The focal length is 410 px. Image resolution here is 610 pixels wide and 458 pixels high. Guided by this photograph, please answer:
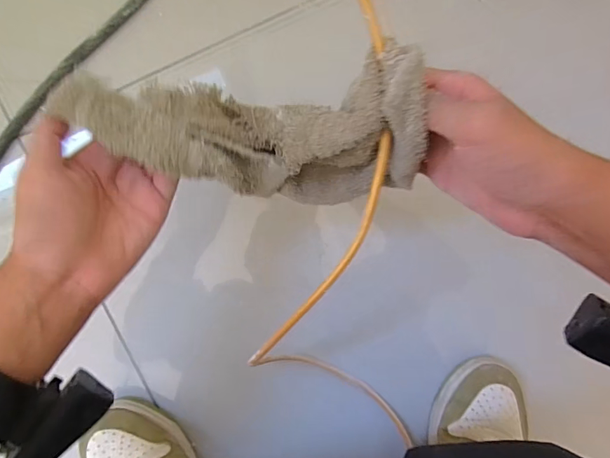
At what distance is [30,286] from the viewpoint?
22.6cm

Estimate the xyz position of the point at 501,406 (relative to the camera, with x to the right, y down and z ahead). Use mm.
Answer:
(199, 179, 424)

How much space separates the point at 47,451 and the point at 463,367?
1.261 ft

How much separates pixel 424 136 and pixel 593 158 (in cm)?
8.1

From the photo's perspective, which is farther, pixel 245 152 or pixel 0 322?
pixel 245 152

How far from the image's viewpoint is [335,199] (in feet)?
1.009

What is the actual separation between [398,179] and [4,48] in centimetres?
45.7

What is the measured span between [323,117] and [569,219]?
0.465 feet

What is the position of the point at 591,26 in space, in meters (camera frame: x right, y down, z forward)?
(0.323, -0.229, 0.462)

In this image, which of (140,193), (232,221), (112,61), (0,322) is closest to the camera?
(0,322)

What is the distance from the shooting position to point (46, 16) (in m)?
0.486

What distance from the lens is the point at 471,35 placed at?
0.450 meters

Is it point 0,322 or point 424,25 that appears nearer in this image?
point 0,322

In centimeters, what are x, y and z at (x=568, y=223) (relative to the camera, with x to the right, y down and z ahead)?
(13.4, -0.3, 21.1)

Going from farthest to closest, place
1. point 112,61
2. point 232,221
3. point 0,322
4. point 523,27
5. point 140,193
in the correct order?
point 232,221 → point 523,27 → point 112,61 → point 140,193 → point 0,322

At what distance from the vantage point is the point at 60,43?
49.4cm

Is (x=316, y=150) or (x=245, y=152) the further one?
(x=245, y=152)

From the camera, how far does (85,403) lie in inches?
10.11

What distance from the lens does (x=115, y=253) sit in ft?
0.834

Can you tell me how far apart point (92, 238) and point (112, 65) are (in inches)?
9.88

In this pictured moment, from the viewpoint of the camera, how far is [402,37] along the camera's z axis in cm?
45.2

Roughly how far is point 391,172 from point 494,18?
0.316m

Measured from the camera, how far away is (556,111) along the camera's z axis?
1.534ft
